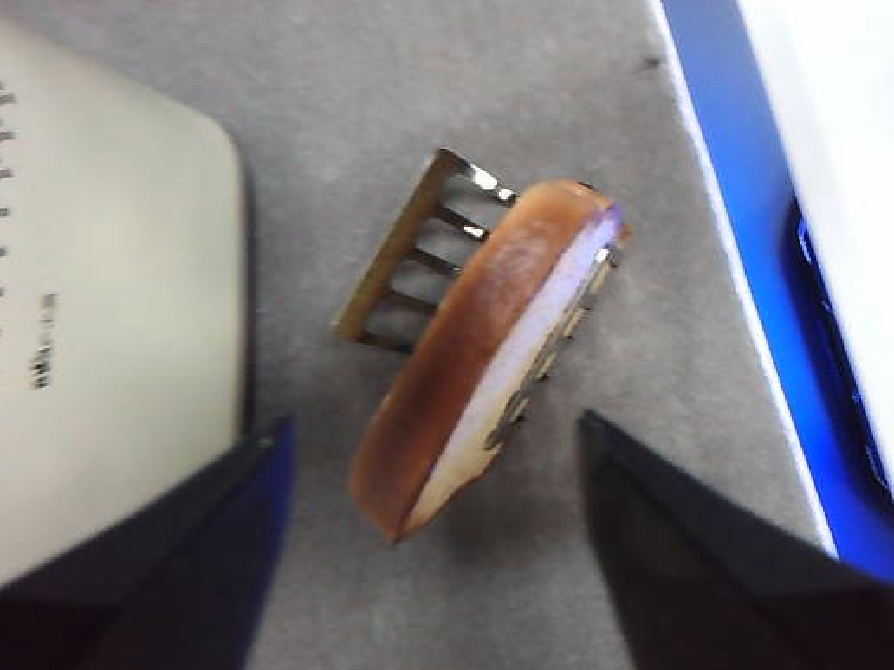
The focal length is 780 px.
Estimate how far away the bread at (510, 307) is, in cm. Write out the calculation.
True size ≈ 10.0 cm
Opposite edges: (379, 528), (583, 185)
Size in pixels = √((583 - 379)² + (528 - 185)²) = 399 px
Depth = focal length × true size / size in pixels = 780 × 10.0 / 399 = 19.5 cm
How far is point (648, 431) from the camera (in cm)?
30.0
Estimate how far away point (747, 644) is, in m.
0.078
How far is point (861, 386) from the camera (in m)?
0.276
